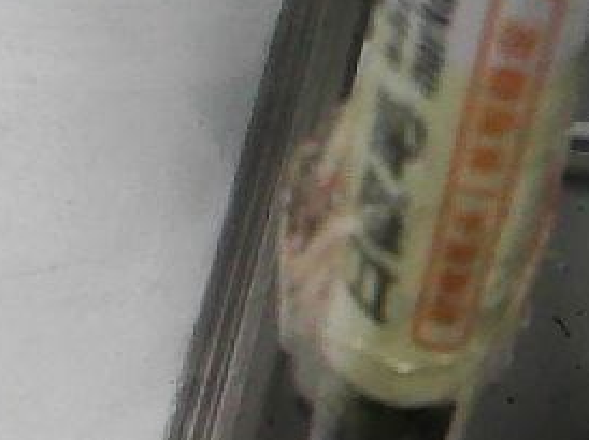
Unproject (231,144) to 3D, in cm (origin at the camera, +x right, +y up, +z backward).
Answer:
(-1.3, 1.5, -21.7)

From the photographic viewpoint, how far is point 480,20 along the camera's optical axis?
70 millimetres

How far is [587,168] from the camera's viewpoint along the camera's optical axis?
1138mm

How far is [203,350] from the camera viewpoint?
20.3 centimetres

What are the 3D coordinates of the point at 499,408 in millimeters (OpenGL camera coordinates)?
(208, -192, -1058)

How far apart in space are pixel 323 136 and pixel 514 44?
26mm

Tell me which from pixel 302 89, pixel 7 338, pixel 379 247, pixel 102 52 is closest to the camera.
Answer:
pixel 379 247

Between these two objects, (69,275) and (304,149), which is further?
(304,149)

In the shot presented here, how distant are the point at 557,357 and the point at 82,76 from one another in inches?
36.73

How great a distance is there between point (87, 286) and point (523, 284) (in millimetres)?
118

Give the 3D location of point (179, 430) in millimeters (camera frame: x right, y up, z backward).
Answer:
(-21, -39, -198)

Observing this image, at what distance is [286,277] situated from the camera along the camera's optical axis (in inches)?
4.09

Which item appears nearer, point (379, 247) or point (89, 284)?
point (379, 247)

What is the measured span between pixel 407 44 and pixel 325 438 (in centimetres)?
4.3

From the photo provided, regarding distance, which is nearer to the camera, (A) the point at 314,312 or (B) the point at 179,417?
(A) the point at 314,312

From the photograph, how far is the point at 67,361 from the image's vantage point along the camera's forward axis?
0.189 meters

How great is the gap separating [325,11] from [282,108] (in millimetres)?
26

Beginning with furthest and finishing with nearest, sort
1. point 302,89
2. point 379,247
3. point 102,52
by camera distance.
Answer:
1. point 302,89
2. point 102,52
3. point 379,247

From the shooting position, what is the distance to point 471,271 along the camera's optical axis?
0.083m

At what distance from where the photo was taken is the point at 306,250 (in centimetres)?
9.7

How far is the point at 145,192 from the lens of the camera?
8.01 inches

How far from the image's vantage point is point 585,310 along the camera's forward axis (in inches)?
42.47

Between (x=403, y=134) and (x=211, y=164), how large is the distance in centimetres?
13.8
